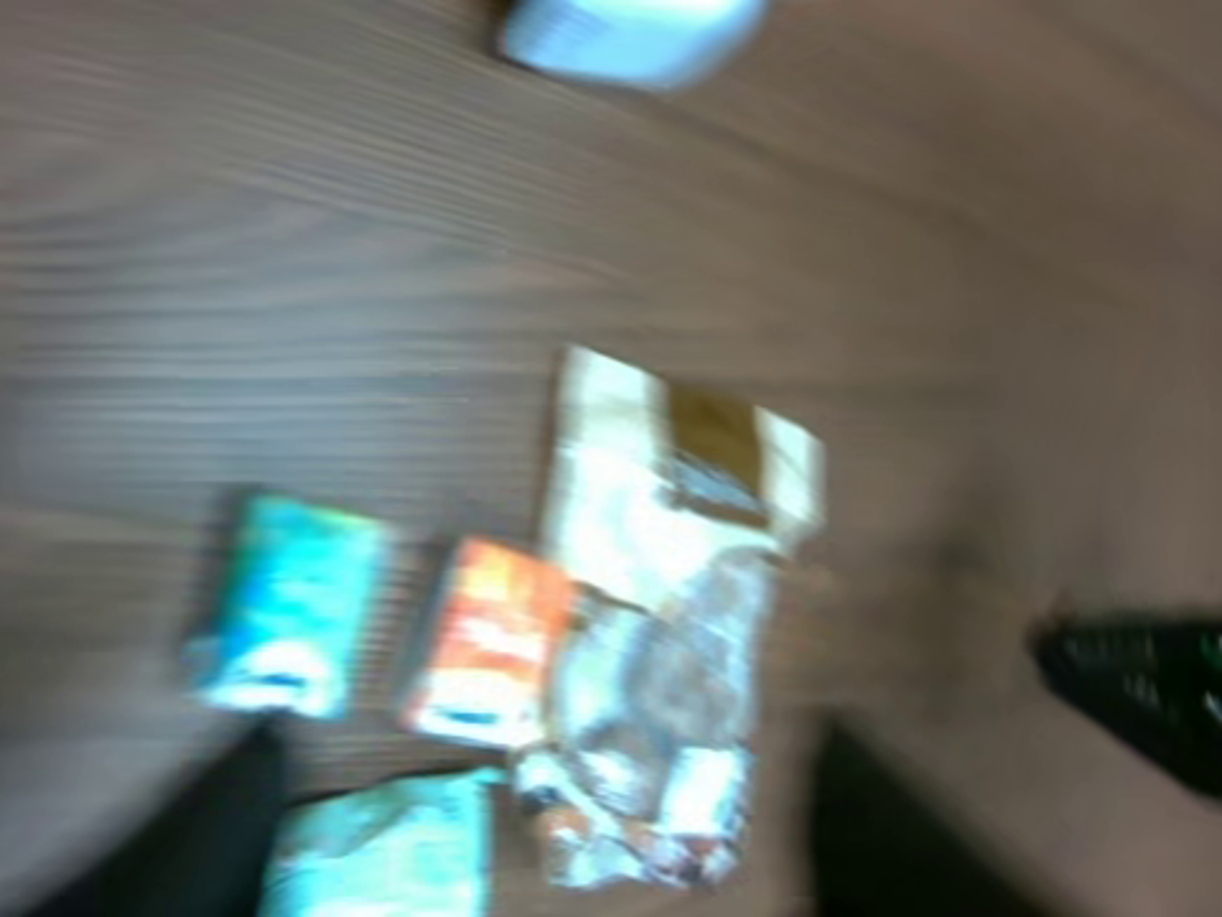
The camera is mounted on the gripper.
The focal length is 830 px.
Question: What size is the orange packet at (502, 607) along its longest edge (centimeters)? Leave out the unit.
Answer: 7.5

